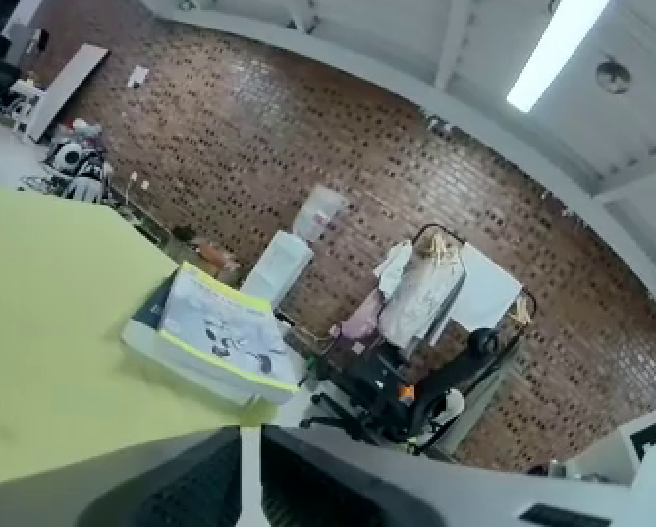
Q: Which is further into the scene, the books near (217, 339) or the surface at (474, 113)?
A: the surface at (474, 113)
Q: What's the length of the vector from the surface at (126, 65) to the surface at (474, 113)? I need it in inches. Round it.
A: about 162 inches
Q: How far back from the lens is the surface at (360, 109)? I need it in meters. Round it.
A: about 2.69 meters
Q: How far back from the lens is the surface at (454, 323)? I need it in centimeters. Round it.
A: about 253 centimeters
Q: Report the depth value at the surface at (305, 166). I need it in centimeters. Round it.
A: about 272 centimeters
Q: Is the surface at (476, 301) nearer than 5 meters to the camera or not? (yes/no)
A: yes
